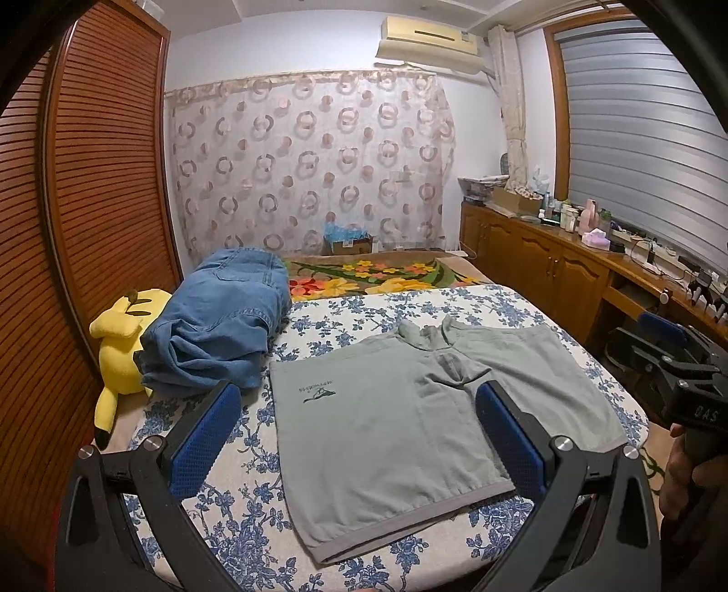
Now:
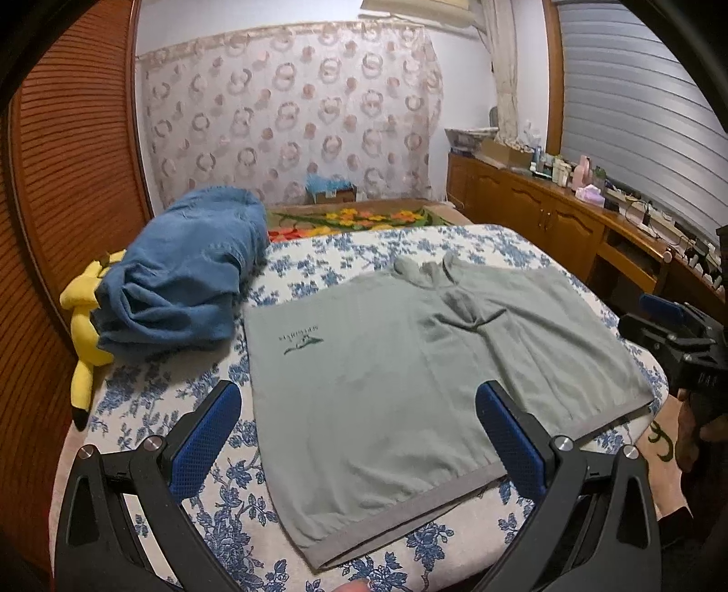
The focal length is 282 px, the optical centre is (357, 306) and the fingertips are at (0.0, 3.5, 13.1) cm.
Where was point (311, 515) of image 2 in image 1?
[319, 523]
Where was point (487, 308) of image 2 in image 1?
[475, 368]
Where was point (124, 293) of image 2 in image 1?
[172, 345]
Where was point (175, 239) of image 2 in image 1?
[212, 300]
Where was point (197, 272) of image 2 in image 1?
[234, 333]
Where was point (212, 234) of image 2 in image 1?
[245, 299]
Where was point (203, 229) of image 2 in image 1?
[236, 294]
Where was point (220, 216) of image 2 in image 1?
[250, 281]
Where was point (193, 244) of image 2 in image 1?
[228, 306]
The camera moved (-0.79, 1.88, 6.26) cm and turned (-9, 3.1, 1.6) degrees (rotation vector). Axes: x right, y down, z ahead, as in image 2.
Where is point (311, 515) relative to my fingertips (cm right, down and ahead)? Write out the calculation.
Same point in image 1: (319, 523)
Lens distortion: too large to triangulate
Estimated depth ≈ 13.7 cm
Right of the camera ≈ -2.8 cm
Down from the camera ≈ 12.9 cm
Offset = (right, down, depth) - fingertips = (-2.8, 12.9, 13.7) - (0.0, 3.5, 13.1) = (-2.8, 9.4, 0.6) cm
Between the fingers? no
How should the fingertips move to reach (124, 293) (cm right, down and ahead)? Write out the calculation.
Same point in image 1: (172, 345)
Lens distortion: too large to triangulate
Estimated depth ≈ 18.7 cm
Right of the camera ≈ -20.6 cm
Down from the camera ≈ -1.1 cm
Offset = (right, down, depth) - fingertips = (-20.6, -1.1, 18.7) - (0.0, 3.5, 13.1) = (-20.6, -4.6, 5.6) cm
Between the fingers? no
